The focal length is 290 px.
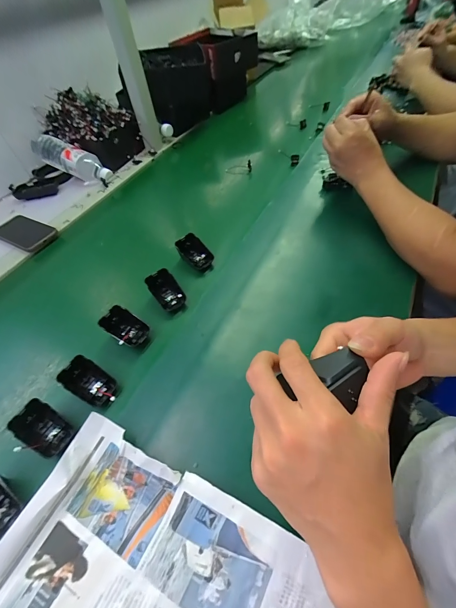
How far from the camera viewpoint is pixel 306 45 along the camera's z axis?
4.579 ft

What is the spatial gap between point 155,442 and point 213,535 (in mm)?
116

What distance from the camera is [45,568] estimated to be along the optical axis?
0.280 m

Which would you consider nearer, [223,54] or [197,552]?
[197,552]

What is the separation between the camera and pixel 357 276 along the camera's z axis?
49.8 cm

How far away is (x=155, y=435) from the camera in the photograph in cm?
35.5

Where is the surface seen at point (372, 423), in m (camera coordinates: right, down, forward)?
(0.094, 0.078, 0.185)

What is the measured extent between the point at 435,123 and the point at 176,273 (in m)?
0.656

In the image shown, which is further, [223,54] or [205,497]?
[223,54]

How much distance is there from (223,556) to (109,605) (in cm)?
11.1

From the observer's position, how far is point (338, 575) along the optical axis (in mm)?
163

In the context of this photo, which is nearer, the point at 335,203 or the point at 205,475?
the point at 205,475

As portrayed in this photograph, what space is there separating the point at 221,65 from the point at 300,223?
2.155 ft

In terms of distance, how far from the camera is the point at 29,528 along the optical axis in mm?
291

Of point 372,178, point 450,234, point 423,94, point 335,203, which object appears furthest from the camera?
point 423,94

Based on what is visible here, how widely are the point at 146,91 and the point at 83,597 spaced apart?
94.4cm

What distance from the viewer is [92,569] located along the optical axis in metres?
0.277

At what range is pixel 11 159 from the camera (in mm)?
768

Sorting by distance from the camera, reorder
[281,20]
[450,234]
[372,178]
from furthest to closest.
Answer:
[281,20], [372,178], [450,234]

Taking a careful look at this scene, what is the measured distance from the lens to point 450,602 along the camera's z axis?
0.848ft

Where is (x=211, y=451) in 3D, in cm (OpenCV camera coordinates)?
(-2.0, 17.3, 33.5)

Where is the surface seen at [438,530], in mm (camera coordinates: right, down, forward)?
(202, 218, 274)

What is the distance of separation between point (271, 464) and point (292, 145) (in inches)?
38.38
